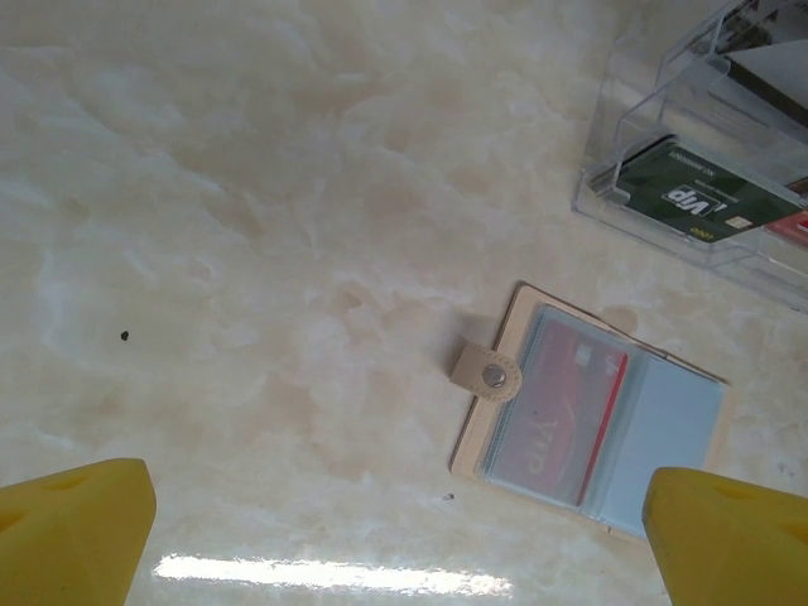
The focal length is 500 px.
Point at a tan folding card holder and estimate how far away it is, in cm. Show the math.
Location: (582, 409)
Edge pixels: (542, 502), (623, 333)
Size in pixels = √((623 − 542)² + (502 − 333)²) = 187 px
Actual size ≈ 10.1 cm
Distance = focal length × actual size ÷ size in pixels = 500 × 10.1 ÷ 187 = 27.0 cm
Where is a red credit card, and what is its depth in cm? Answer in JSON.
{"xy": [551, 436], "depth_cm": 25.6}
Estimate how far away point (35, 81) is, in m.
0.20
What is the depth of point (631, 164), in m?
0.25
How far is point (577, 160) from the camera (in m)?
0.27
